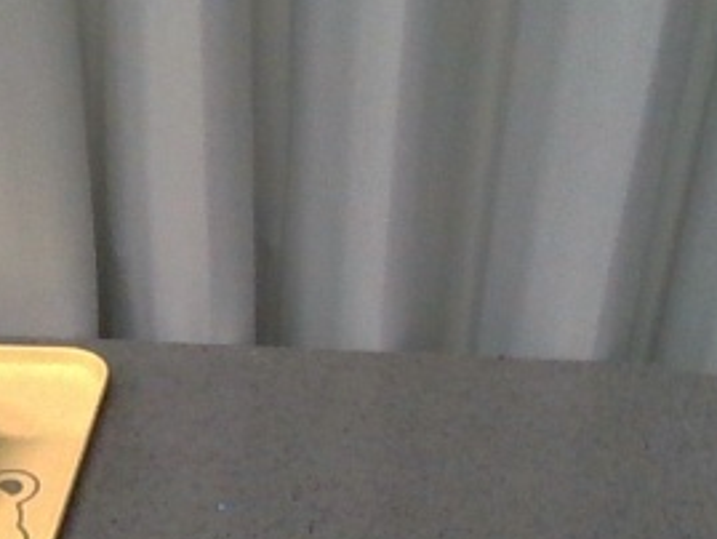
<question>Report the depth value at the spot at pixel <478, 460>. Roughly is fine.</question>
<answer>621 millimetres</answer>
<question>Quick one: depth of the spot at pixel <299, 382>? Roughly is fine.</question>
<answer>695 millimetres</answer>
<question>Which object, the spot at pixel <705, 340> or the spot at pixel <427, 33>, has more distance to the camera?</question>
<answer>the spot at pixel <705, 340></answer>
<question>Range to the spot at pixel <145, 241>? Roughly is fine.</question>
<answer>701 millimetres</answer>
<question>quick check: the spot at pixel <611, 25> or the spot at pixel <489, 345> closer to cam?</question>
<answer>the spot at pixel <611, 25></answer>
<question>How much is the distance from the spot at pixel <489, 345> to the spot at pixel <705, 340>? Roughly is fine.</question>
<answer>146 millimetres</answer>
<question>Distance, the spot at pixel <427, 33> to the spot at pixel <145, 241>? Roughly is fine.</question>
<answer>222 millimetres</answer>
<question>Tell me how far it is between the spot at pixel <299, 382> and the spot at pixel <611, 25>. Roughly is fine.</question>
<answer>287 millimetres</answer>
